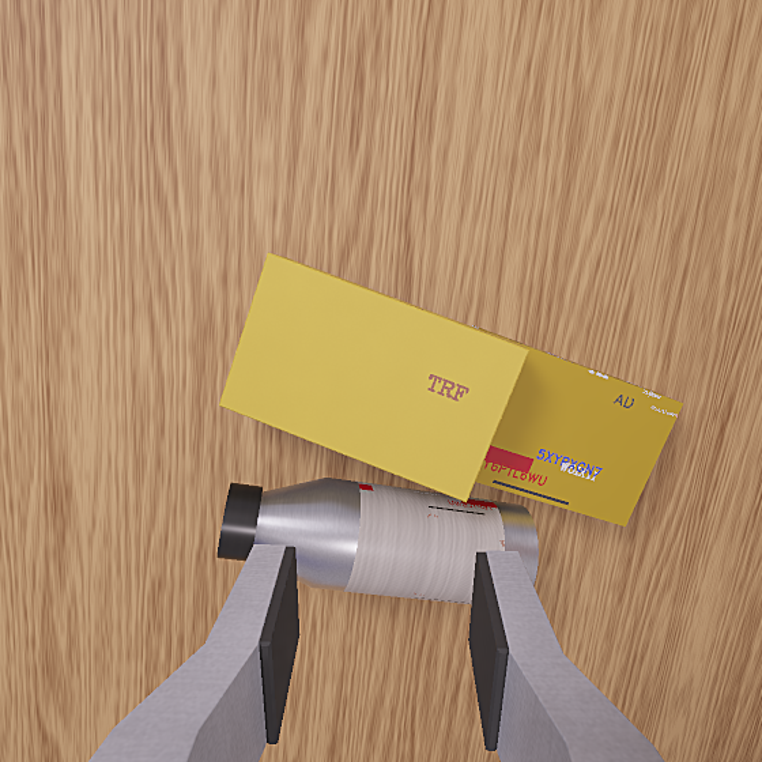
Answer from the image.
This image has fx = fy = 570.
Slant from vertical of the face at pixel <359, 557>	83°
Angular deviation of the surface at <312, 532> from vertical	58°
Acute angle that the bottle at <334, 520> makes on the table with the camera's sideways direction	12°
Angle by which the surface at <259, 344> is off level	16°
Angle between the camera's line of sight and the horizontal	74°
